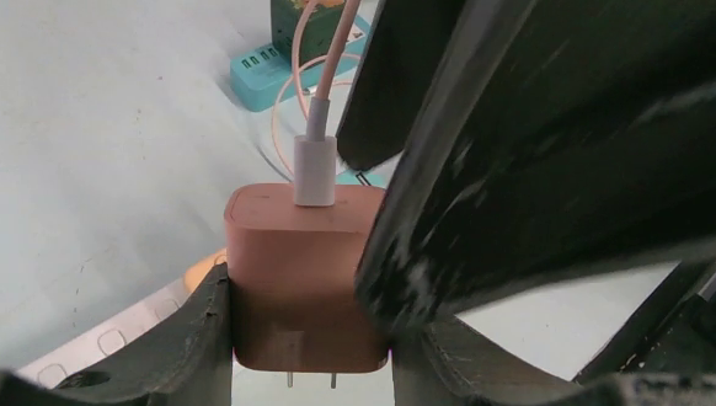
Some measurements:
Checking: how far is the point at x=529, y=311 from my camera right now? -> 45.2 cm.
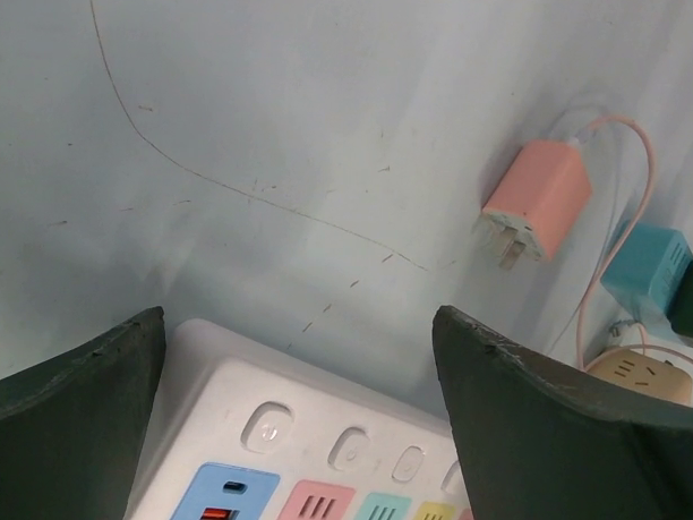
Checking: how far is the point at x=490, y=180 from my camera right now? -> 24.1 cm.
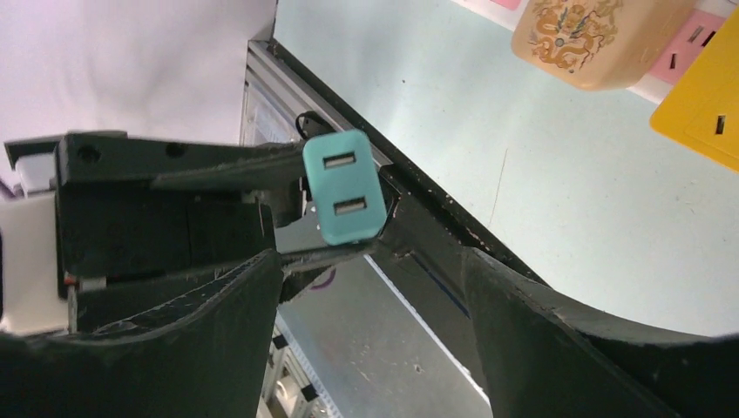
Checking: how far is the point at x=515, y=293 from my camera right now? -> 9.5 cm.
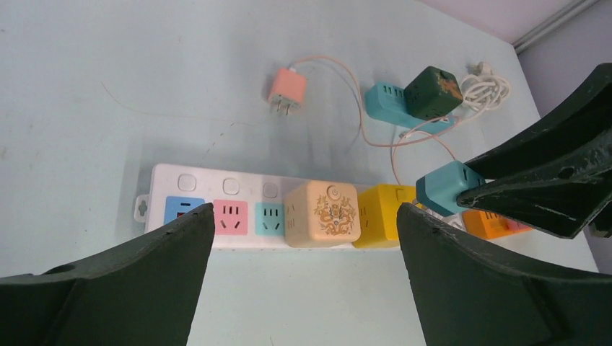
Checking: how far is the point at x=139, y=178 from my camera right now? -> 30.5 cm.
